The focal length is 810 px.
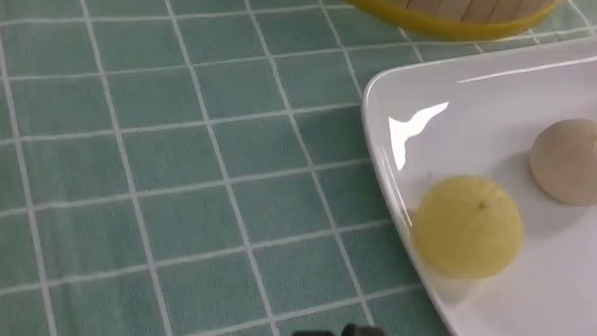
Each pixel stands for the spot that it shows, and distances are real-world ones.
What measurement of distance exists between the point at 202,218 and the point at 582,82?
26.9cm

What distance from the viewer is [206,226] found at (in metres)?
0.407

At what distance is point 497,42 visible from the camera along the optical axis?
21.17 inches

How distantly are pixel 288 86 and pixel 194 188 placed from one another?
9.0cm

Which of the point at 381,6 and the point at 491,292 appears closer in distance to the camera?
the point at 491,292

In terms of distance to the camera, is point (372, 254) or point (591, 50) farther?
point (591, 50)

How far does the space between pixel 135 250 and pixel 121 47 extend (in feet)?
0.411

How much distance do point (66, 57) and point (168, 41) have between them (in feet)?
0.187

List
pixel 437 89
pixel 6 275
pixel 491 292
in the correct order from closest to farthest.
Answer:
pixel 6 275
pixel 491 292
pixel 437 89

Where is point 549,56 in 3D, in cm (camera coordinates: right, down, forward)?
(16.1, -7.1, 51.8)

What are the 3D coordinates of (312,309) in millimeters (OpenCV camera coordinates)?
(7, 69, 395)

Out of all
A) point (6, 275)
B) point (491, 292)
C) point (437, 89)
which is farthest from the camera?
point (437, 89)

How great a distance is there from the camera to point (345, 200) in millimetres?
435

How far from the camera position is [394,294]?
0.410 meters

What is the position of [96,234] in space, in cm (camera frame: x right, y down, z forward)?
(-9.6, 3.2, 39.0)

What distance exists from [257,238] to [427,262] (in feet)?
0.285

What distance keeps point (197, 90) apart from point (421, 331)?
177 mm

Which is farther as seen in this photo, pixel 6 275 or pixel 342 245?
pixel 342 245

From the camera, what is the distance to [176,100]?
443mm

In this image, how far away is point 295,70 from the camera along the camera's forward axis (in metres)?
0.475

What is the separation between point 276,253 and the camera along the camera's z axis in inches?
16.04

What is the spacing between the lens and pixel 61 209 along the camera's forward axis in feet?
1.290

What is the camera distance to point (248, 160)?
43.4cm
